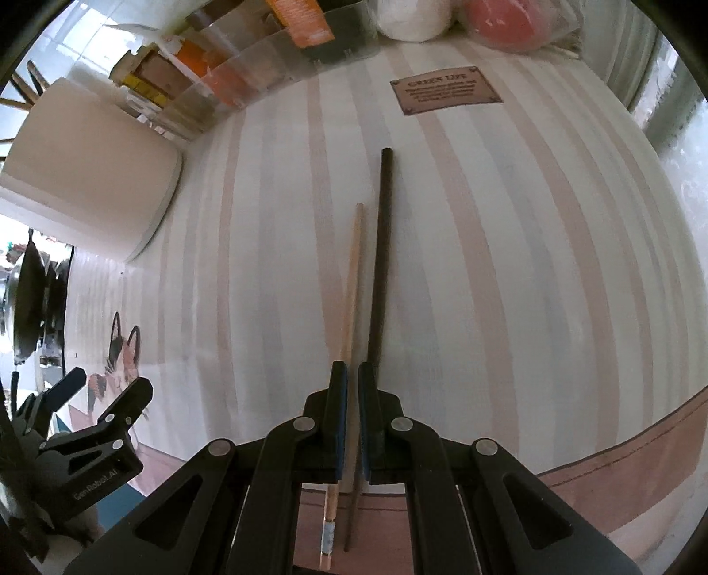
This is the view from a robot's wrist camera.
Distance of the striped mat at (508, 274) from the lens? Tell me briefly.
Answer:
Approximately 4.7 inches.
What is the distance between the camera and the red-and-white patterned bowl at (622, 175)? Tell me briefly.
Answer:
I can't see the red-and-white patterned bowl here.
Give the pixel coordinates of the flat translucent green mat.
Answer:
I can't tell, because I don't see any flat translucent green mat.
